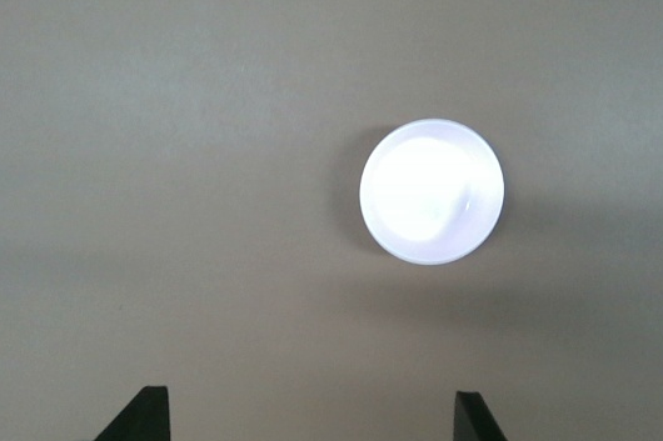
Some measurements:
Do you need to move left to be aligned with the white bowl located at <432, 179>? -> No.
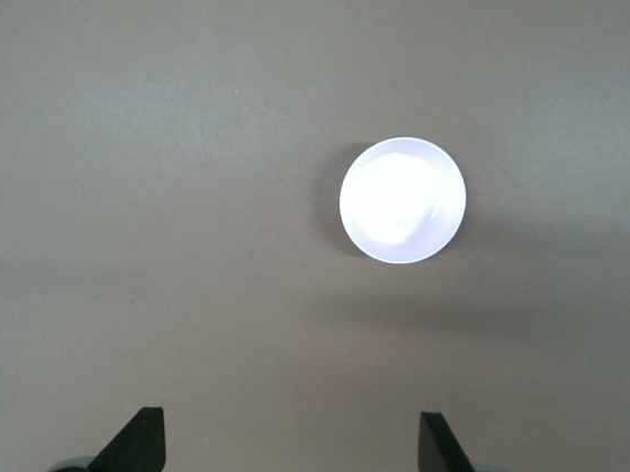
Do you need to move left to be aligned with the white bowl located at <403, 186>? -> No.
